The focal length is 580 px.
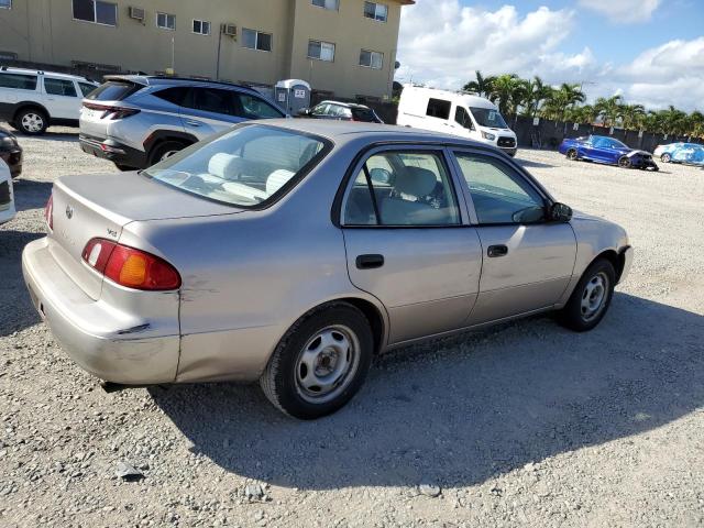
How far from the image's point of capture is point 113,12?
26406 millimetres

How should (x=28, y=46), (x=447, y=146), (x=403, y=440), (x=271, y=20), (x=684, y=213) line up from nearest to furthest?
(x=403, y=440) < (x=447, y=146) < (x=684, y=213) < (x=28, y=46) < (x=271, y=20)

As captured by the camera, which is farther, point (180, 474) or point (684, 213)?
point (684, 213)

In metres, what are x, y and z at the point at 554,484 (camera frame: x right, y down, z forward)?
(1.05, 1.14, 3.01)

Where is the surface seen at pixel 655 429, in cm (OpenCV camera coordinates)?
(190, 104, 366)

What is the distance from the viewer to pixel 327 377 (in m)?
3.32

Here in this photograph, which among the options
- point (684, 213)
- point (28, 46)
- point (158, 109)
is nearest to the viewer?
point (158, 109)

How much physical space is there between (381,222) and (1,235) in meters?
4.46

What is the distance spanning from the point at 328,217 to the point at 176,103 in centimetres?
719

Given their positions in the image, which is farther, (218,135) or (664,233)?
(664,233)

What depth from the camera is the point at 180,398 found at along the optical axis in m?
3.39

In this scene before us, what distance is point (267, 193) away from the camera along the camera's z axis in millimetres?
3121

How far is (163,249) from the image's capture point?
8.47 ft

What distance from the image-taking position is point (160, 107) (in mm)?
9070

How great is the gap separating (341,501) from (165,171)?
2.23m

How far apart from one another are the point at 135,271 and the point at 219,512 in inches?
44.3

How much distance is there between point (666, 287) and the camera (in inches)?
270

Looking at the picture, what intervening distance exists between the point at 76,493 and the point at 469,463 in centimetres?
191

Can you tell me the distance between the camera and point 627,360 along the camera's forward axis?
4.65 metres

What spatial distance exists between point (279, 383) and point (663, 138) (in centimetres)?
5194

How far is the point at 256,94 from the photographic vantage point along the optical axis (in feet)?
33.7

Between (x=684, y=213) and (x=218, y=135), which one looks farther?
(x=684, y=213)

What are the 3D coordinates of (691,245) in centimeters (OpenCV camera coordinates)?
(558, -30, 959)
